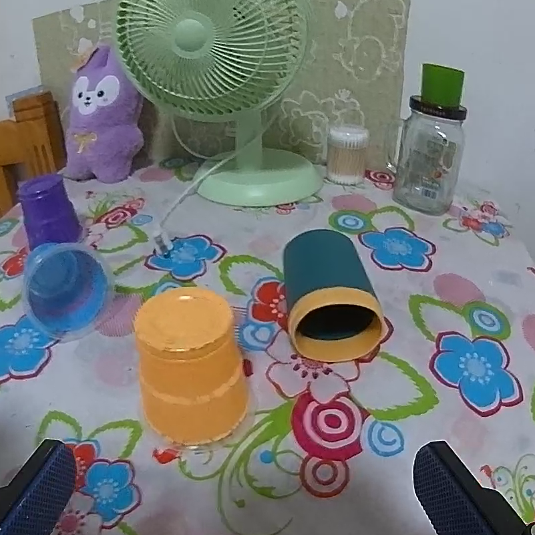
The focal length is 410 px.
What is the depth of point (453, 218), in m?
0.466
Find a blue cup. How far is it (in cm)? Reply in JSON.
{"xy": [66, 284], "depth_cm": 34.8}
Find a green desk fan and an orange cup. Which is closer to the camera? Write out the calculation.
Green desk fan: pixel (214, 57), depth ≈ 33.6 cm
Orange cup: pixel (190, 367), depth ≈ 20.6 cm
Depths: 20.6 < 33.6
Answer: orange cup
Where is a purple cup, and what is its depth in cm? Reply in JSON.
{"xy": [49, 211], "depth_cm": 39.0}
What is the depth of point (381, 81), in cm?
49.2
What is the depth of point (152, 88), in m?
0.396
